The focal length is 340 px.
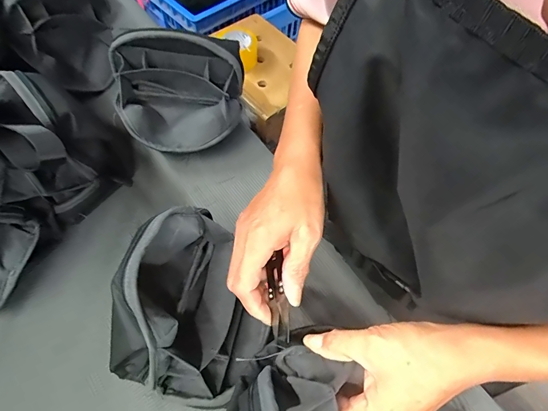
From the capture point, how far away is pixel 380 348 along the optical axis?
21.7 centimetres

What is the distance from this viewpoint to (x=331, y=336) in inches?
9.42

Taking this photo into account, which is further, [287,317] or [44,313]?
[44,313]

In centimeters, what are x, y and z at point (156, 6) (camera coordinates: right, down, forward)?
(-44.7, -75.7, 129.7)

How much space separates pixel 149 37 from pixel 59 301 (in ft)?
1.078

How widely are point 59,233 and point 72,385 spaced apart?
0.558 feet

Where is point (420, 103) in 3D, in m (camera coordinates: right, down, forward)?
(0.068, -0.047, 0.161)

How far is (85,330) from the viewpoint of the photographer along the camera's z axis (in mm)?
379

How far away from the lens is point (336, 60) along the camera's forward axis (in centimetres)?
21.4

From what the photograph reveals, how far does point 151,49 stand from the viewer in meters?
0.432

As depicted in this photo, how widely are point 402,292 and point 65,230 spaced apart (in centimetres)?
38.7

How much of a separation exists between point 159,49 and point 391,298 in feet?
1.322

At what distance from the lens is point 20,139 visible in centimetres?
28.0

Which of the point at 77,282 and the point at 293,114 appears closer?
the point at 293,114

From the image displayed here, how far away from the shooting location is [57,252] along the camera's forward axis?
0.398 metres

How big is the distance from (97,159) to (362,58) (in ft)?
1.097

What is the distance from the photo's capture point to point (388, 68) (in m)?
0.187

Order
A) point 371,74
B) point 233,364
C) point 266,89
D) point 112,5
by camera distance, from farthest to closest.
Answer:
point 266,89 → point 112,5 → point 233,364 → point 371,74

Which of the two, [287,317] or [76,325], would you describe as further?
[76,325]

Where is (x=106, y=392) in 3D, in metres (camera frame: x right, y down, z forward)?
(-0.186, 0.208, 0.375)

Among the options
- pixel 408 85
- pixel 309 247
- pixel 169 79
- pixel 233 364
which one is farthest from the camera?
pixel 169 79

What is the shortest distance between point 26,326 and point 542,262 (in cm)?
45.1

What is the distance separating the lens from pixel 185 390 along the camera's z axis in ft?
1.018
